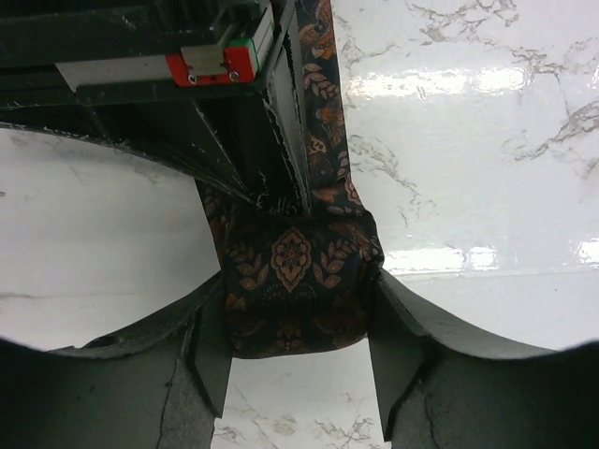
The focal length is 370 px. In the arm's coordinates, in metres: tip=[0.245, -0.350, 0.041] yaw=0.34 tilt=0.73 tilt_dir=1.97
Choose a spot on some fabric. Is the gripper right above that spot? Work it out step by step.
Fabric: at (300, 273)
Going straight down, the gripper lands at: (300, 271)
Gap right in the picture ≈ 0.001 m
Gap up in the picture ≈ 0.006 m
Picture right, in the arm's axes = (cos(yaw), sin(yaw)) = (cos(0.34), sin(0.34)) = (0.943, 0.333)
Picture up, in the arm's axes = (-sin(yaw), cos(yaw)) = (-0.333, 0.943)
Move = gap right × picture right + gap up × picture up = 0.001 × (0.943, 0.333) + 0.006 × (-0.333, 0.943) = (-0.001, 0.006) m
Goal = tip + move = (0.245, -0.350) + (-0.001, 0.006) = (0.244, -0.344) m
Distance to move = √((-0.001)² + 0.006²) = 0.006 m
Lined up (within 0.02 m)? 0.006 < 0.02, so yes
